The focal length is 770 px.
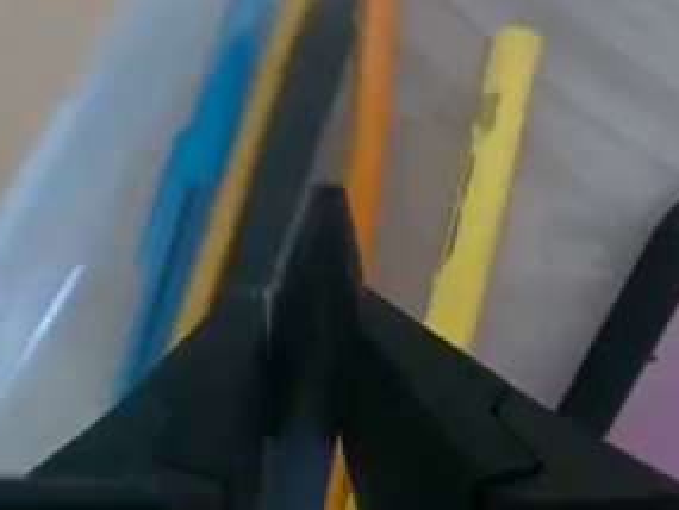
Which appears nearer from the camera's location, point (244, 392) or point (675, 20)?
point (244, 392)

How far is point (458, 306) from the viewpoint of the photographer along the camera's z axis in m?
0.157

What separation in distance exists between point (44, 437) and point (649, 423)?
0.130m

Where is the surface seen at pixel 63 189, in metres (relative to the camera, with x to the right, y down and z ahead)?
(-0.062, -0.015, 0.166)

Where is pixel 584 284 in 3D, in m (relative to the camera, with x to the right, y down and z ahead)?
(0.048, 0.006, 0.164)

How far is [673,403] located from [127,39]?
0.442ft

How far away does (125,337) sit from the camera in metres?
0.169

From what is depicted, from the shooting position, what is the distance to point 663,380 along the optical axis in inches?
6.48

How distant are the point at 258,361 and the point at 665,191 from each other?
0.109 meters

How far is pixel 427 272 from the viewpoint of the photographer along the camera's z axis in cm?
16.1

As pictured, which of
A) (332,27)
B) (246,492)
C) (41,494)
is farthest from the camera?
(332,27)

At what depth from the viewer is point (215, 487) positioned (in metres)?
0.055

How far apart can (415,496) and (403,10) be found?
109mm

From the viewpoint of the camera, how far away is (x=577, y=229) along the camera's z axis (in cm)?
16.2

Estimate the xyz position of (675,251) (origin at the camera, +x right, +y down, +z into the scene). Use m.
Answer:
(0.063, -0.001, 0.158)

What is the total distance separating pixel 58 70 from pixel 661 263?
131 millimetres

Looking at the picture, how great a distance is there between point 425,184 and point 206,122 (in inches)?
1.83

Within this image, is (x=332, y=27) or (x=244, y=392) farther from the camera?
(x=332, y=27)

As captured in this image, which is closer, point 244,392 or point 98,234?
point 244,392

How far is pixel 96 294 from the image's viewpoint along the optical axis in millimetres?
168

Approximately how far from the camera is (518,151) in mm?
160

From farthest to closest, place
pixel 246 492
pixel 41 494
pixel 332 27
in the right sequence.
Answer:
pixel 332 27, pixel 246 492, pixel 41 494

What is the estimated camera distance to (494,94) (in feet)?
0.518
